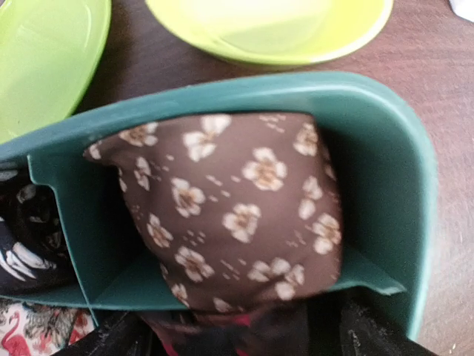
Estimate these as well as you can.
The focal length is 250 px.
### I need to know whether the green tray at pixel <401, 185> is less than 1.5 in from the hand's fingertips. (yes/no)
no

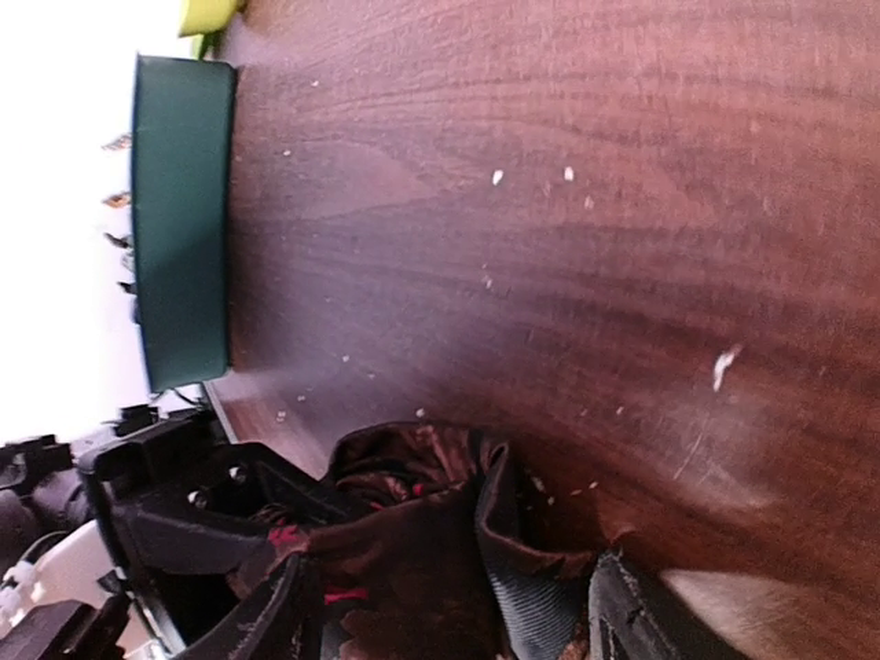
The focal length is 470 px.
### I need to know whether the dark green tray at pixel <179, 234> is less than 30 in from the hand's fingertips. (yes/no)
yes

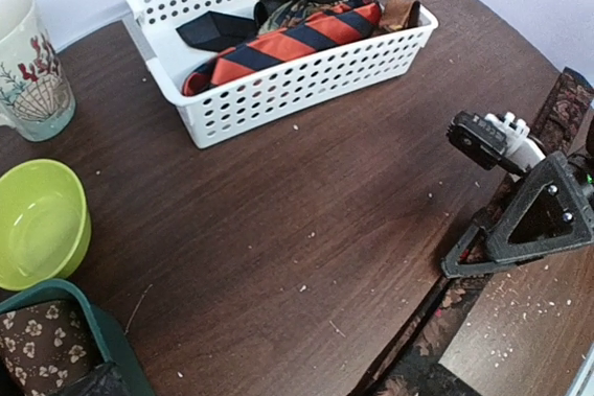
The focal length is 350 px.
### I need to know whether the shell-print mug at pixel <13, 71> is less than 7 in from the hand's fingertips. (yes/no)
no

